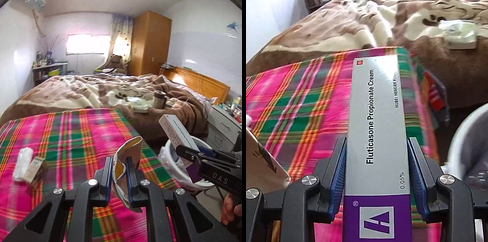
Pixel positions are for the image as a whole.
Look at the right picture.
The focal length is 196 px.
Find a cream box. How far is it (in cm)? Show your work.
Location: (376, 132)
Edge pixels: (346, 152), (407, 152)
Size in pixels = 407 − 346 = 61 px
Real size ≈ 3.3 cm
Depth = focal length × real size / size in pixels = 196 × 3.3 / 61 = 10.6 cm
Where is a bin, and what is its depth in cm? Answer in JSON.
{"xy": [462, 138], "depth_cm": 22.9}
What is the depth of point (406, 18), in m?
0.774
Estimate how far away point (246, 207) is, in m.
0.054
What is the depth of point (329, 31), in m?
0.859
